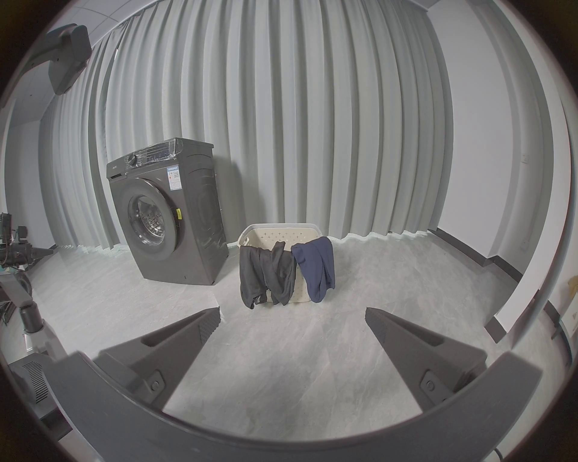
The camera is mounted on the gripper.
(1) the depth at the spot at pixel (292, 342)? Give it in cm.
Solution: 57.9 centimetres
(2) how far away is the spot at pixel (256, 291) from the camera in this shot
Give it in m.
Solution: 0.630 metres
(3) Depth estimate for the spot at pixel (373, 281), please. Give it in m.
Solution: 0.890 metres
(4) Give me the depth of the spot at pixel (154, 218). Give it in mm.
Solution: 746 millimetres
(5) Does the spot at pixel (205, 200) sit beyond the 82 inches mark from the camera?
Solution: no
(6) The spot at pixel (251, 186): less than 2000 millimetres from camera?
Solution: yes
